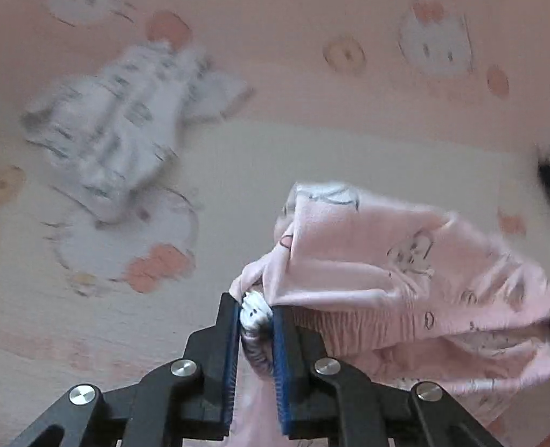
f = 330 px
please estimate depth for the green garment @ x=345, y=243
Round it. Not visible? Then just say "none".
none
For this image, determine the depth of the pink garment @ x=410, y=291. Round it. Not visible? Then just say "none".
13 centimetres
